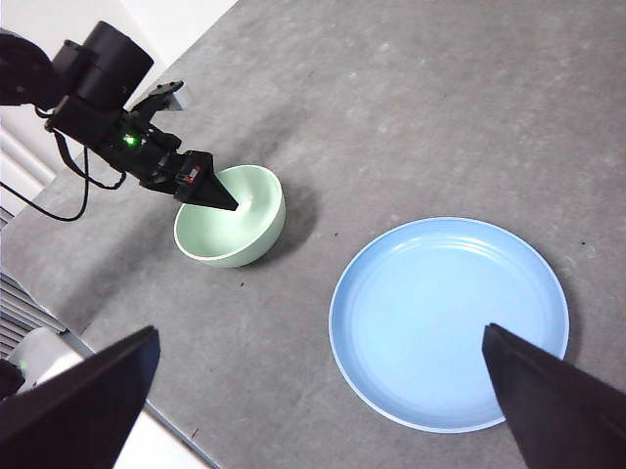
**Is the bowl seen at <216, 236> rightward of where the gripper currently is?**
no

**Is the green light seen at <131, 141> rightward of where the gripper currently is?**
no

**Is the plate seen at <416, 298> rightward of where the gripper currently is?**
yes

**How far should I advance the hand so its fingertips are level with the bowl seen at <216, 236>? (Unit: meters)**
0.400 m ahead.

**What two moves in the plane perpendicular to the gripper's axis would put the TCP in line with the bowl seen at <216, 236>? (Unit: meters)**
The in-plane displacement from the gripper axis to the bowl seen at <216, 236> amounts to 0.128 m left and 0.128 m down.

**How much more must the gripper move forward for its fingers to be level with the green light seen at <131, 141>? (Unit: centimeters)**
Roughly 33.2 cm ahead of the tips.

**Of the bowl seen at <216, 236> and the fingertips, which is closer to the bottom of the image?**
The fingertips are closer to the bottom edge than the bowl seen at <216, 236>.

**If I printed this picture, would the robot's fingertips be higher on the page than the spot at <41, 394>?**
Yes.

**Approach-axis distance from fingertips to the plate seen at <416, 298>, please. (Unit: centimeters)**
That'd be 26.2 cm.

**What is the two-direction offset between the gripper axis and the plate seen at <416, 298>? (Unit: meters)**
It's 0.090 m right and 0.136 m down in the gripper's frame.

